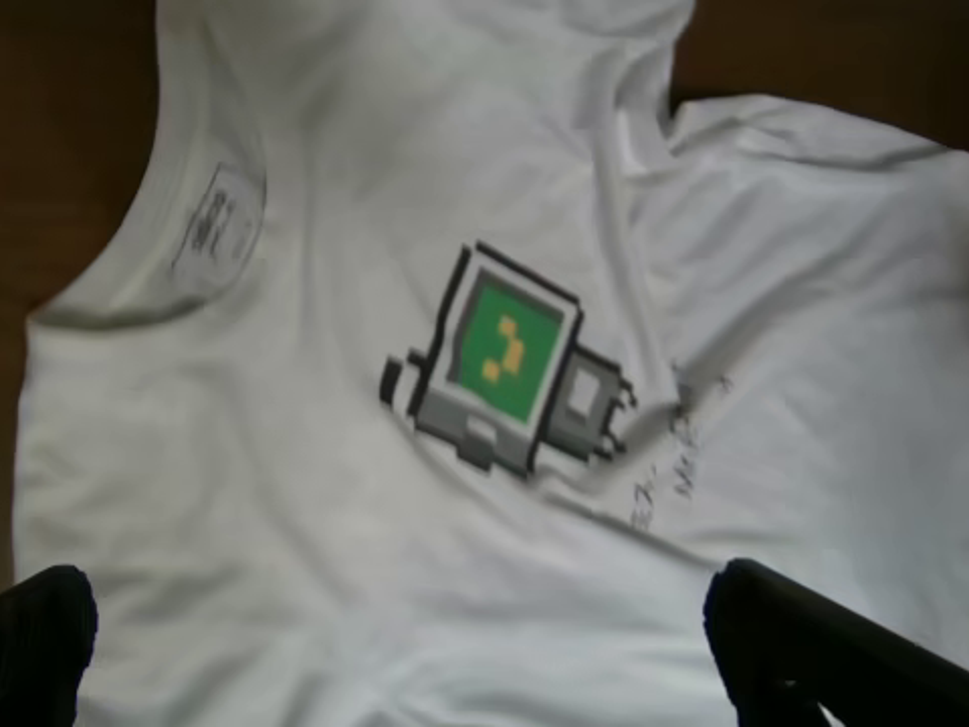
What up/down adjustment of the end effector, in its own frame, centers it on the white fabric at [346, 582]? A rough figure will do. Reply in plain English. The TCP, moving up or down in the gripper's own frame to center on the white fabric at [346, 582], needs to go 17 cm down.
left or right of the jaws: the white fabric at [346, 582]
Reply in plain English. For alignment with the white fabric at [346, 582], the direction of travel is left.
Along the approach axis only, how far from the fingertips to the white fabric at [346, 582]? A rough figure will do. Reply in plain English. The forward distance from the fingertips along the gripper's pointing direction to the white fabric at [346, 582] is 17 cm.
